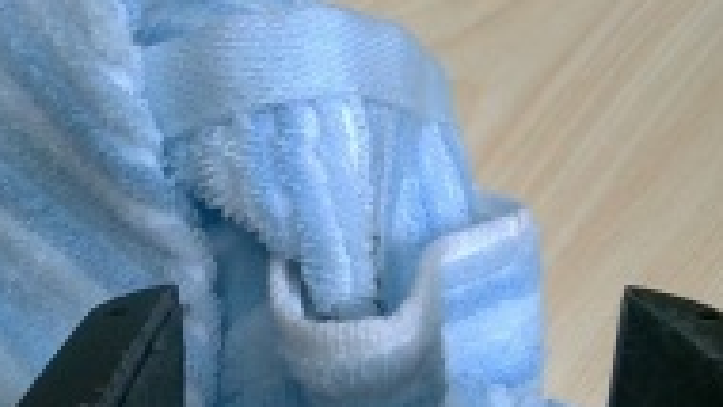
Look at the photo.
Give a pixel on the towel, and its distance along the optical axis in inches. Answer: (321,222), 4.6 inches
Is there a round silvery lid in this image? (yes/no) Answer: no
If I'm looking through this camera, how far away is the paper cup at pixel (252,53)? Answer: I can't see the paper cup here.
